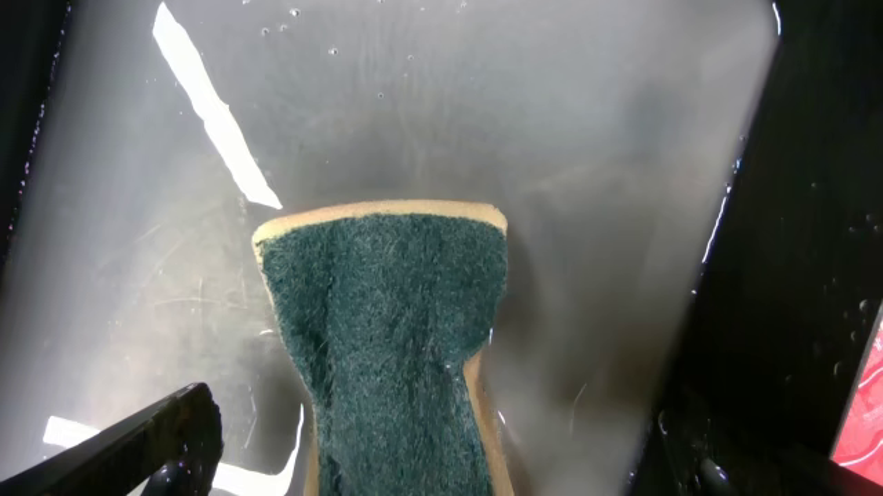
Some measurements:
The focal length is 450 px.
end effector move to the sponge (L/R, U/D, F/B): 1.0cm left, 3.0cm up, 0.6cm forward
